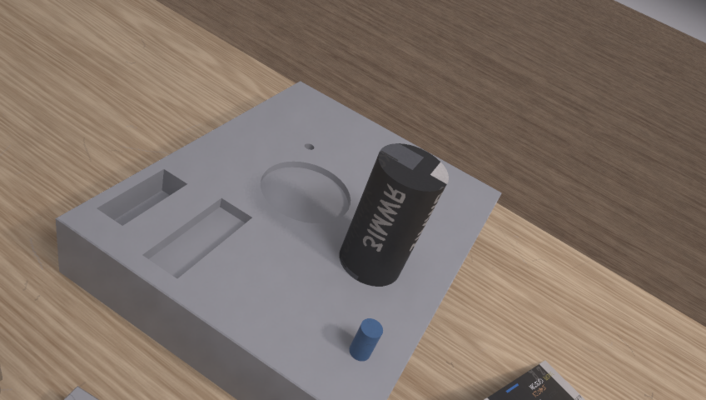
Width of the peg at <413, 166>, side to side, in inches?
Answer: Around 1.2 inches.
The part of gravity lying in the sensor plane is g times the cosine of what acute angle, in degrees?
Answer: Around 38°.
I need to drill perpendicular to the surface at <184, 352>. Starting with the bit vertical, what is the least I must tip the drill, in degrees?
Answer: Around 90°.
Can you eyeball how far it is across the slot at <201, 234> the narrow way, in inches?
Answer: Around 0.7 inches.
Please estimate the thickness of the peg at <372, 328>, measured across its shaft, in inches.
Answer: Around 0.3 inches.
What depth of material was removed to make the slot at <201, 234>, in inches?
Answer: Around 0.2 inches.
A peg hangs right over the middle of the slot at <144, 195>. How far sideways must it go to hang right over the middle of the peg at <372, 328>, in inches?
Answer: Around 4.6 inches.
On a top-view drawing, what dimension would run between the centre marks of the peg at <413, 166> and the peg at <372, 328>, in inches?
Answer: Around 2.0 inches.
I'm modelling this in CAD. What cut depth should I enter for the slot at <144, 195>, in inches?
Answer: Around 0.5 inches.
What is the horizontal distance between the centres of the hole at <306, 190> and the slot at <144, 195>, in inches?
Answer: Around 3.0 inches.
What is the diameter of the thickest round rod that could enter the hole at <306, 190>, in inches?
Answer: Around 1.8 inches.
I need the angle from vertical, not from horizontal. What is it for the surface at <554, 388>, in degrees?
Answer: Around 68°.
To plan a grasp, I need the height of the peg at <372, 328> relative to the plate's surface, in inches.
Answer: Around 0.6 inches.
